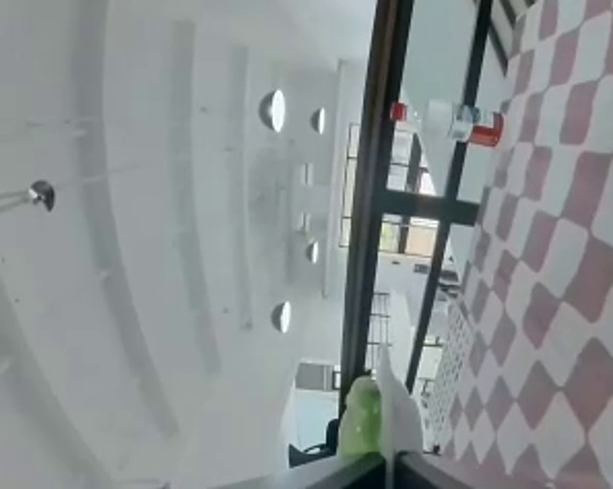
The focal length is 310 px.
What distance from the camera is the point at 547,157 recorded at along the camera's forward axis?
1.240 feet

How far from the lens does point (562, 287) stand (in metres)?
0.301

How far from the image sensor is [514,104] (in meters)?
0.515

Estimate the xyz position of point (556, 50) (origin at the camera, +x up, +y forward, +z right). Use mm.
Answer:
(327, 365, 354)

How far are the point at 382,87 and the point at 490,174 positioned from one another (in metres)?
0.313

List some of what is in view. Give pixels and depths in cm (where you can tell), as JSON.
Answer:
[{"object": "plate", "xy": [391, 384]}, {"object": "eggplant", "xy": [358, 417], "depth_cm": 10.7}]

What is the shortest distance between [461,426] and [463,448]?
0.173 ft

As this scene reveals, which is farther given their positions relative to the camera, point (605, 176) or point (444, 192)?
point (444, 192)

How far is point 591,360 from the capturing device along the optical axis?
0.728 ft

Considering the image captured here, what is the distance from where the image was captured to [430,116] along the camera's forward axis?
52.2 cm

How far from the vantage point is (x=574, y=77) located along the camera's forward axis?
0.318 meters

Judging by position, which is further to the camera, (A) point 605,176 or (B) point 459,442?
(B) point 459,442

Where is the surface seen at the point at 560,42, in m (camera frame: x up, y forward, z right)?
(0.336, 0.354, 0.353)

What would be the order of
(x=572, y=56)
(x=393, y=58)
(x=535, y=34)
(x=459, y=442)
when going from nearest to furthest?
(x=572, y=56) < (x=535, y=34) < (x=459, y=442) < (x=393, y=58)

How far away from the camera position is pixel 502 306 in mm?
466

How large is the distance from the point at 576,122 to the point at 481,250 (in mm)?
350

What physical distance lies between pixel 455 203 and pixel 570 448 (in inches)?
25.26

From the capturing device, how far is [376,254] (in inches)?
33.23
